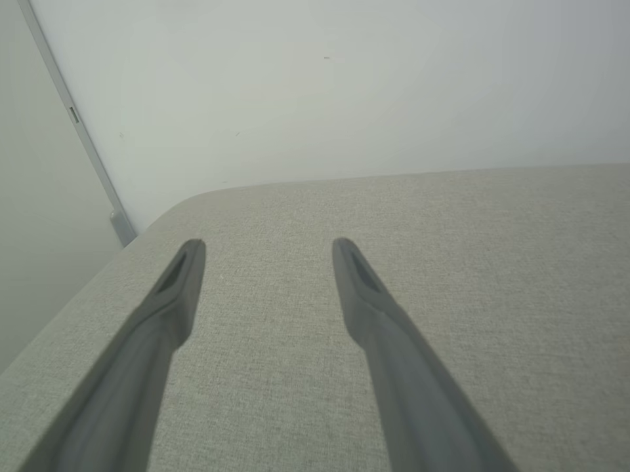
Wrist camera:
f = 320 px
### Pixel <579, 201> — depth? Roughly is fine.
35 centimeters

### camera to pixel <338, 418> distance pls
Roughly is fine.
20 centimeters

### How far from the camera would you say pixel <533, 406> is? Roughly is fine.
19 centimeters

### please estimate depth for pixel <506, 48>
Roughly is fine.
54 centimeters

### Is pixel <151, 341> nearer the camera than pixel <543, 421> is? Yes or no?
yes

